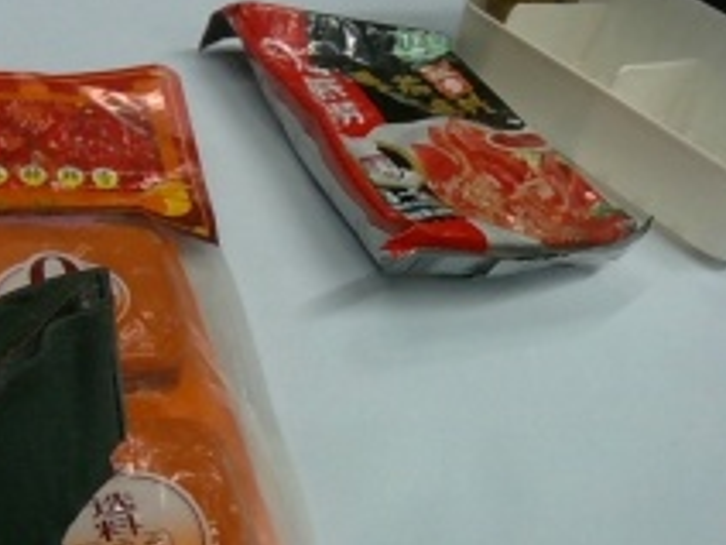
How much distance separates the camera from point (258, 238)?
282 mm

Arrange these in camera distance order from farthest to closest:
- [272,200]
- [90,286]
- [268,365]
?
[272,200]
[268,365]
[90,286]

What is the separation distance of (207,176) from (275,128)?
0.060 m

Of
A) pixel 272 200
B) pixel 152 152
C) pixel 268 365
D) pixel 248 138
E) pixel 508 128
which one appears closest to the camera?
pixel 268 365

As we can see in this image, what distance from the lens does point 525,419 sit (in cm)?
25.3

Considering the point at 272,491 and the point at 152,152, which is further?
the point at 152,152

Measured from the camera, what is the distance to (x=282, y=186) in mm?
315

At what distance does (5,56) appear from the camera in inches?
12.66

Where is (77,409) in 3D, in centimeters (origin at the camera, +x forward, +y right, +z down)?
(7.7, -2.9, 1.4)

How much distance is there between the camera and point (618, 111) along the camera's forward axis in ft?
1.270

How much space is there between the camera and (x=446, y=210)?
281mm

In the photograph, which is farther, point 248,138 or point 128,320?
point 248,138

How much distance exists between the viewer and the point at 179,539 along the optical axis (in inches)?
5.83

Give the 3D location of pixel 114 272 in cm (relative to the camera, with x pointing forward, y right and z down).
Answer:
(21.4, -7.0, 0.0)

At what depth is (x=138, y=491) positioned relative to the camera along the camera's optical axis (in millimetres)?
155

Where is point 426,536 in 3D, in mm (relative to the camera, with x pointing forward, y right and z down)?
(203, 18, 73)

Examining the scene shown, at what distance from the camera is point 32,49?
33.4 centimetres

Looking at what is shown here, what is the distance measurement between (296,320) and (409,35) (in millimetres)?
234

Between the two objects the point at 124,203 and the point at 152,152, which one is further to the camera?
the point at 152,152

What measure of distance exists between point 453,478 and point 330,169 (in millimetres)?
133

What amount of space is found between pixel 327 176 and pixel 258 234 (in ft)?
0.131

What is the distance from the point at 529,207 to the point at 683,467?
11.8 cm

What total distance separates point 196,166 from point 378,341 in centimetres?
9.5
